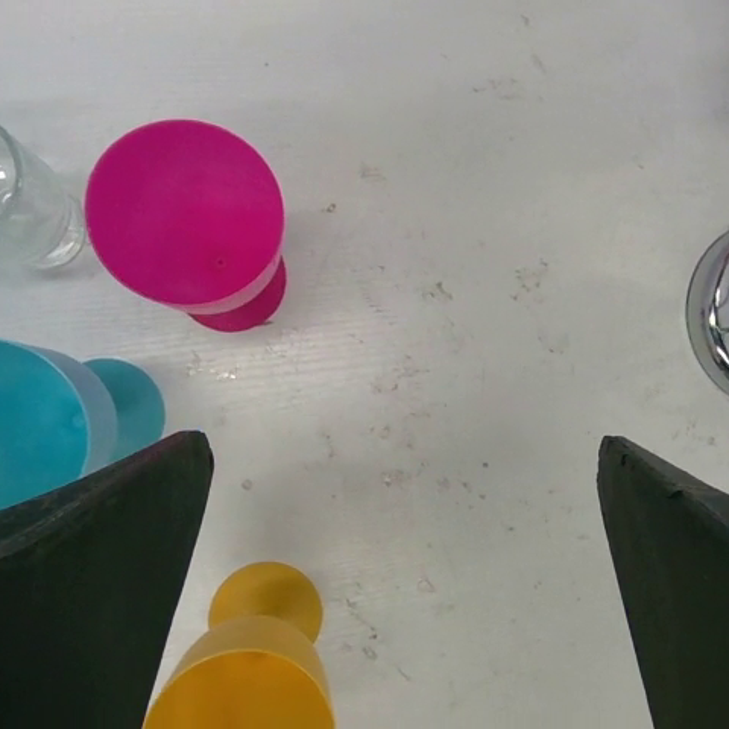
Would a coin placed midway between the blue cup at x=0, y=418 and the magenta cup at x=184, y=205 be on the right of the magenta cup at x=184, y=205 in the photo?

No

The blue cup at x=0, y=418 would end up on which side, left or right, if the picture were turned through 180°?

Right

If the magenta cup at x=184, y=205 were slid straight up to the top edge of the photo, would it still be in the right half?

No

